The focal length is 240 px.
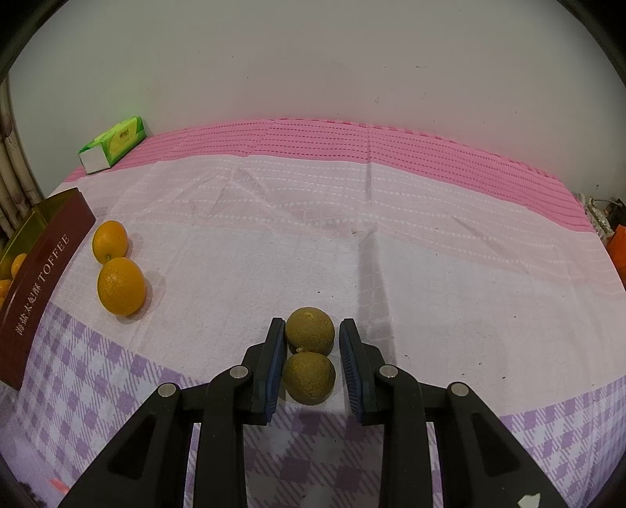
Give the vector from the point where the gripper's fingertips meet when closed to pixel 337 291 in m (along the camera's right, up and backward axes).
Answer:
(0.015, 0.021, -0.013)

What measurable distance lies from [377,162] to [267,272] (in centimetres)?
18.7

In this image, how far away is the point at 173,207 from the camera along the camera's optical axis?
0.201 metres

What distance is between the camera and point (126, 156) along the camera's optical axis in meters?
0.328

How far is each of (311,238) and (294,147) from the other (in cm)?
17.0

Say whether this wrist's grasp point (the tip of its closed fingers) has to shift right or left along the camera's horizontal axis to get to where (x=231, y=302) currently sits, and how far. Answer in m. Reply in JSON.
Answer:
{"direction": "left", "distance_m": 0.049}

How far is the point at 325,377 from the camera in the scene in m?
0.095

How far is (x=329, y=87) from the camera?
300 mm

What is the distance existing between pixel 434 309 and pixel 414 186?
0.143 meters

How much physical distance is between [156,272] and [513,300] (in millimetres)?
269

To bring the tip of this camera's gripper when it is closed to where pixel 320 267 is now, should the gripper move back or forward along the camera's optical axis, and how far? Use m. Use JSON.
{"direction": "forward", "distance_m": 0.025}

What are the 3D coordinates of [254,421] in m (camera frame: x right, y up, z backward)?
(-0.018, -0.050, -0.064)

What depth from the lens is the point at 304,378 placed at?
0.305 feet

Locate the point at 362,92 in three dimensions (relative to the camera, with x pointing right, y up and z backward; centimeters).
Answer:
(7.9, 26.8, -29.7)

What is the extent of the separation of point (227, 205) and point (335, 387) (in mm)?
168

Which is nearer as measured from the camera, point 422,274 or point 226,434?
point 226,434

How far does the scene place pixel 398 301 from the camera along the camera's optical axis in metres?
0.135

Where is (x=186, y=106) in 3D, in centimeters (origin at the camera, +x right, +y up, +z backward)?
(-23.4, 29.9, -33.5)

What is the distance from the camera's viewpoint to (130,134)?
0.330m

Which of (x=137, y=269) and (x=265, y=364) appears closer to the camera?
(x=265, y=364)

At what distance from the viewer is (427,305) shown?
5.26 inches

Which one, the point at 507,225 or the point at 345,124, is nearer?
the point at 507,225

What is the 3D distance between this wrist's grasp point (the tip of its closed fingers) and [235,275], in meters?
0.062

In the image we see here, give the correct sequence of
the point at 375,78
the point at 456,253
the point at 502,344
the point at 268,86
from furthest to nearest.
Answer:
the point at 268,86, the point at 375,78, the point at 456,253, the point at 502,344

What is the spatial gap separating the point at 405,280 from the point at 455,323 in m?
0.043

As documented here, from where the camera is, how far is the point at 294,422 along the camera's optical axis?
9.6 cm

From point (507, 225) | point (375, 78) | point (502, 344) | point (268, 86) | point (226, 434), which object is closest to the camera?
point (226, 434)
